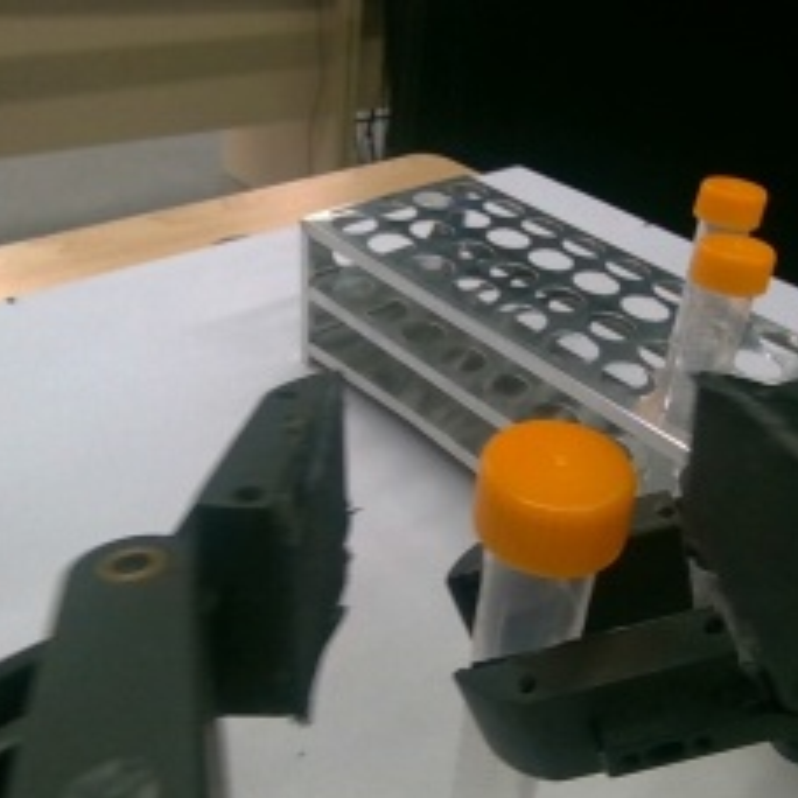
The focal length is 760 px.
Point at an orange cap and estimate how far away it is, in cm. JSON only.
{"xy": [558, 481], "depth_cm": 9.7}
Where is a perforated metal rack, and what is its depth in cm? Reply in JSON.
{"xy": [488, 320], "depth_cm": 27.0}
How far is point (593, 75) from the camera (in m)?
1.163
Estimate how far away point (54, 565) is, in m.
0.253
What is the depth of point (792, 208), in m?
0.976
